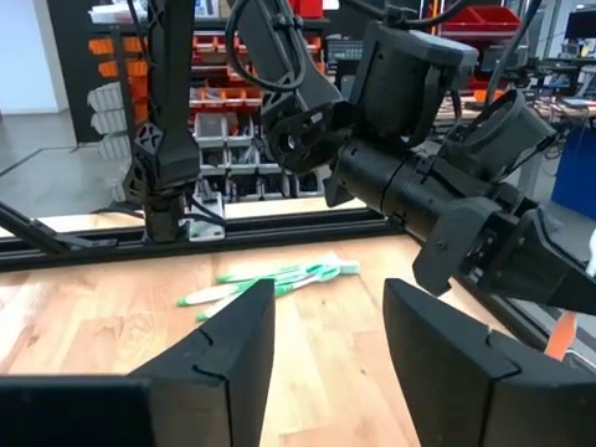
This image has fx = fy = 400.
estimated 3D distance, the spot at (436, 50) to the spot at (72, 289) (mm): 474
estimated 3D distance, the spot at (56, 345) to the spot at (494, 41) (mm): 4822
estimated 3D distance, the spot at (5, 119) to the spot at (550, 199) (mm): 6279
